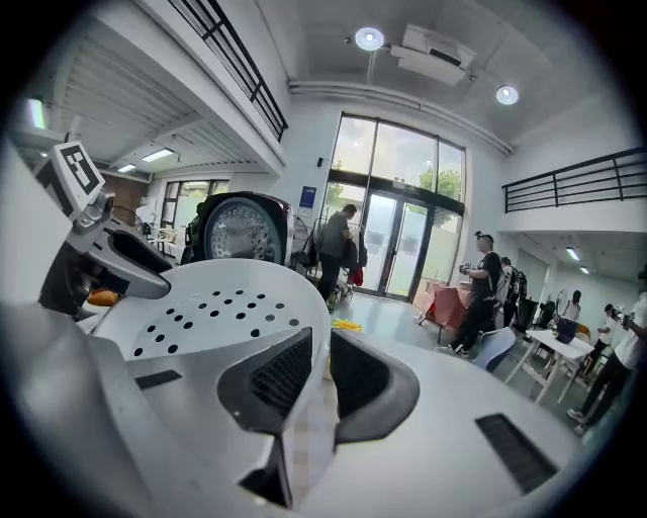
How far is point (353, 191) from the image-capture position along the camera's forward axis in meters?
3.32

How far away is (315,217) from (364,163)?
5.710 feet

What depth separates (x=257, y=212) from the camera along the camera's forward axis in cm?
29.4

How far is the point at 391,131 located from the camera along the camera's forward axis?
3.04 m

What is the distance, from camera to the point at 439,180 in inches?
121.28

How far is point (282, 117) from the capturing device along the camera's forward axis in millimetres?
2641

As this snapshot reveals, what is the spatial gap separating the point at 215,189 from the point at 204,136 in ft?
6.35

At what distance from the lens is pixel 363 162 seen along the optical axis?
125.44 inches

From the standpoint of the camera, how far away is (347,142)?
10.349 ft

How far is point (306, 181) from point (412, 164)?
8.610ft

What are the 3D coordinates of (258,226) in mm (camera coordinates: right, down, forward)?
(-137, -62, 302)

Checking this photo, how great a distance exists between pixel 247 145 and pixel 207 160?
2.17m

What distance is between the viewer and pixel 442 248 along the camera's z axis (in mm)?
3257

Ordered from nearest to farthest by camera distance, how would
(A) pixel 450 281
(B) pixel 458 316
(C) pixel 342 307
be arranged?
(B) pixel 458 316 → (C) pixel 342 307 → (A) pixel 450 281

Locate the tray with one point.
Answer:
(201, 304)

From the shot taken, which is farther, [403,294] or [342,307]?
[403,294]

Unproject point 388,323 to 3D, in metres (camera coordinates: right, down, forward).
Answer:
(1.110, 1.158, 2.373)
